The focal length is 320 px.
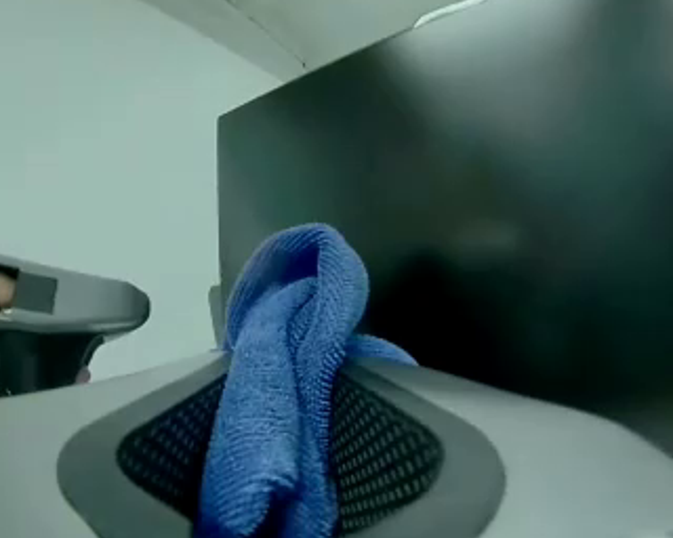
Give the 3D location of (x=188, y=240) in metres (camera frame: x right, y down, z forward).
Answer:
(-0.724, -0.121, 1.451)

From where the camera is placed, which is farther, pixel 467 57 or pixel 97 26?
pixel 97 26

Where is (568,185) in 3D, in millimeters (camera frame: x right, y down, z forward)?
(136, -42, 163)

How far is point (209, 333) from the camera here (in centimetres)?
150.8

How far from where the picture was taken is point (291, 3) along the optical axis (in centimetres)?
242.9

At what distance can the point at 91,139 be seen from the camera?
1.00 meters

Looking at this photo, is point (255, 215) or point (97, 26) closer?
point (255, 215)

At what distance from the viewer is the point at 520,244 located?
178mm

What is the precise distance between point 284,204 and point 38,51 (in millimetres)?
1456

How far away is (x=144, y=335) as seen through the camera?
118.8 centimetres

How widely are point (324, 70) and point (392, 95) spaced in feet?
0.22

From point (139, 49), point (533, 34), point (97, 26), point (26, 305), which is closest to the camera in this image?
point (26, 305)

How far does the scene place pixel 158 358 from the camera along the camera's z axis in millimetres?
1236

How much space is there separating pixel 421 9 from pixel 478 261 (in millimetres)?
3737

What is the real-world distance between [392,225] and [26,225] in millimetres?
1244

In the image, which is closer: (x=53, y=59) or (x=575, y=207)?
(x=575, y=207)

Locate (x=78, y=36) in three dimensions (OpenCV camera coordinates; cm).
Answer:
(-114.1, -99.1, 88.3)

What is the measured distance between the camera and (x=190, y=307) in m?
1.42

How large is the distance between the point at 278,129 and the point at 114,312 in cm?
19.0

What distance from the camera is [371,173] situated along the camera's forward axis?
21.5cm

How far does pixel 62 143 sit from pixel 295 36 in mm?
3038

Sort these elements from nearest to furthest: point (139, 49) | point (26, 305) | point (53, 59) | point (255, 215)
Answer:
point (26, 305)
point (255, 215)
point (53, 59)
point (139, 49)

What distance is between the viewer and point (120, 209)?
1128 mm
